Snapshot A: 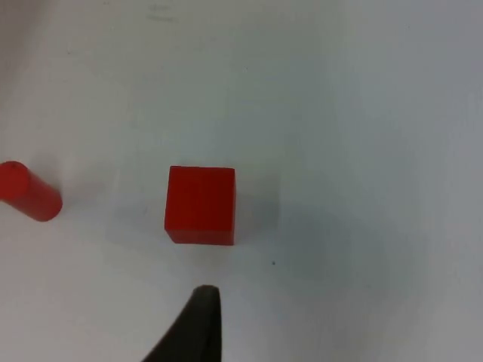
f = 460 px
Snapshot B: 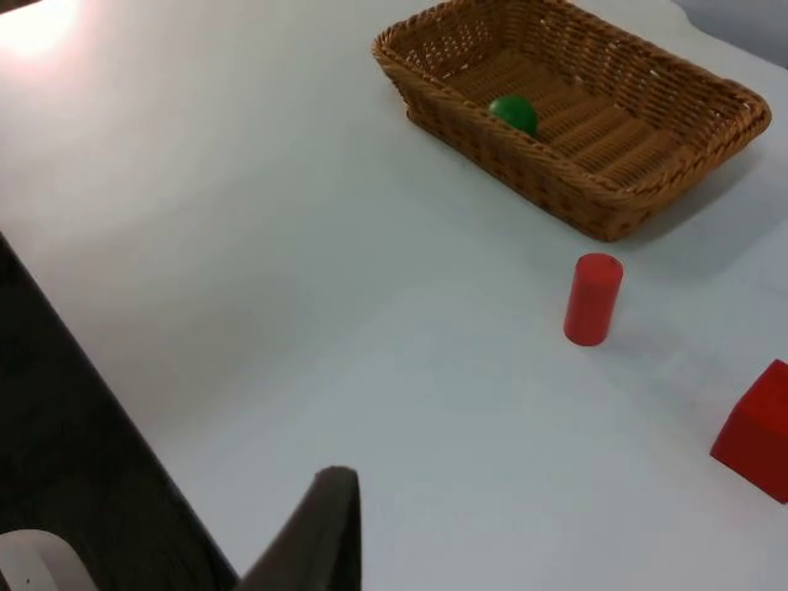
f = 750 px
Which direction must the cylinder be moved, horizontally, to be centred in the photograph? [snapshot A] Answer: Right.
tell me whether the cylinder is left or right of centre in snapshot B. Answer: Right.
